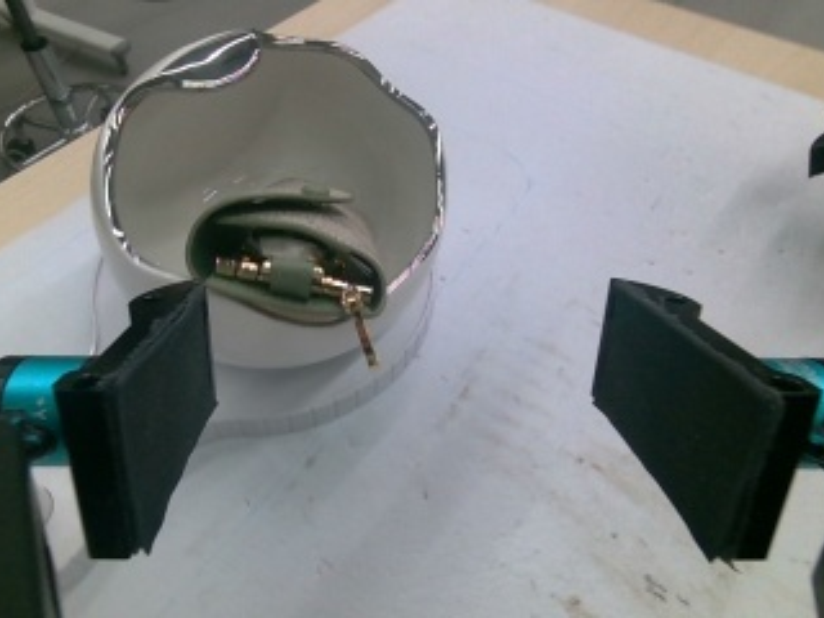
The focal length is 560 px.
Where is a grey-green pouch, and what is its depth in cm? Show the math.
Position in the image: (281, 251)
Endpoints: (186, 252), (377, 252)
Size in pixels = 377 - 186 = 191 px
Actual size ≈ 5.8 cm
Distance from the camera = focal length * actual size / size in pixels = 560 * 5.8 / 191 = 17.0 cm
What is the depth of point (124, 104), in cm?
19.0
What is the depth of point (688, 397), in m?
0.081
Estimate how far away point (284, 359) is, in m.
0.204
